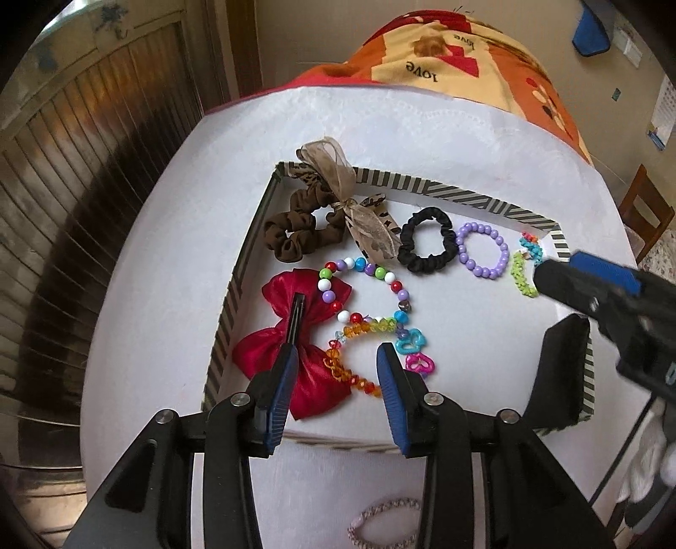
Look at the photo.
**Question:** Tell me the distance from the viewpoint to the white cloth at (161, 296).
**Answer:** It's about 7.7 in away.

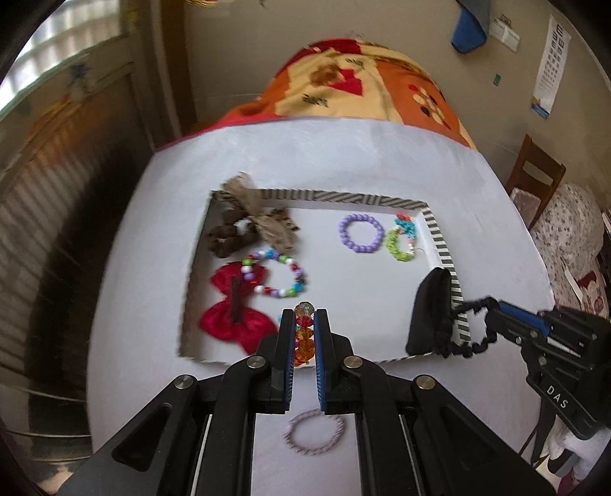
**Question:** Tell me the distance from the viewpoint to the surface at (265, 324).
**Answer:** It's about 9.5 in away.

